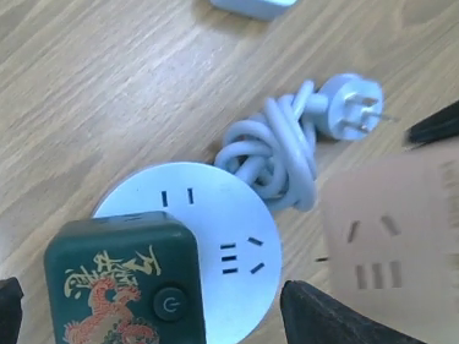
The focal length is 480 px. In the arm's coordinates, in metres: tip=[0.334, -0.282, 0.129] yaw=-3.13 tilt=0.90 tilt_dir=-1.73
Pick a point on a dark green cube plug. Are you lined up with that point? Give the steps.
Dark green cube plug: at (124, 285)
Where the gripper would land if lowered vertically: (140, 281)
Offset right in the image ≈ -0.006 m
Offset up in the image ≈ -0.002 m
Image right, in the arm's axes = (cos(yaw), sin(yaw)) = (cos(-3.13), sin(-3.13)) = (-1.000, -0.012)
Image up, in the arm's axes = (-sin(yaw), cos(yaw)) = (0.012, -1.000)
Move = offset right × image right + offset up × image up = -0.006 × (-1.000, -0.012) + (-0.002) × (0.012, -1.000) = (0.006, 0.002) m
Target = tip + move = (0.334, -0.282) + (0.006, 0.002) = (0.340, -0.280) m
Distance to move = √(0.006² + 0.002²) = 0.006 m
Lined up (within 0.02 m)? 0.006 < 0.02, so yes
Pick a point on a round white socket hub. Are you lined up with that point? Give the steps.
Round white socket hub: at (230, 220)
Where the gripper would land if lowered vertically: (140, 281)
Offset right in the image ≈ 0.053 m
Offset up in the image ≈ 0.023 m
Image right, in the arm's axes = (cos(yaw), sin(yaw)) = (cos(-3.13), sin(-3.13)) = (-1.000, -0.012)
Image up, in the arm's axes = (-sin(yaw), cos(yaw)) = (0.012, -1.000)
Move = offset right × image right + offset up × image up = 0.053 × (-1.000, -0.012) + 0.023 × (0.012, -1.000) = (-0.053, -0.024) m
Target = tip + move = (0.334, -0.282) + (-0.053, -0.024) = (0.281, -0.306) m
Distance to move = √((-0.053)² + (-0.024)²) = 0.058 m
Lined up (within 0.02 m)? 0.058 ≥ 0.02, so no
